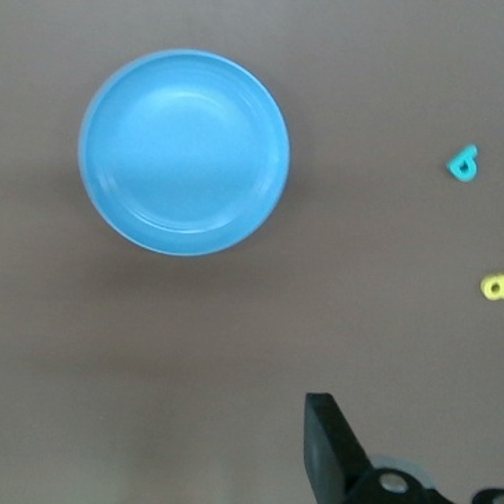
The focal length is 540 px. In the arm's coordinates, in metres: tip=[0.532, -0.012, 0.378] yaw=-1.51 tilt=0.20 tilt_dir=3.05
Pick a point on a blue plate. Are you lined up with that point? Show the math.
Blue plate: at (182, 134)
Spot straight below the gripper: (182, 159)
Error right in the image ≈ 0.001 m
Error up in the image ≈ 0.024 m
Image right, in the arm's axes = (cos(yaw), sin(yaw)) = (cos(-1.51), sin(-1.51)) = (0.061, -0.998)
Image up, in the arm's axes = (-sin(yaw), cos(yaw)) = (0.998, 0.061)
Move = error right × image right + error up × image up = 0.001 × (0.061, -0.998) + 0.024 × (0.998, 0.061) = (0.024, 0.000) m
Goal = tip + move = (0.532, -0.012) + (0.024, 0.000) = (0.556, -0.012) m
Distance to move = √(0.024² + 0.000²) = 0.024 m
Lined up (within 0.02 m)? 0.024 ≥ 0.02, so no
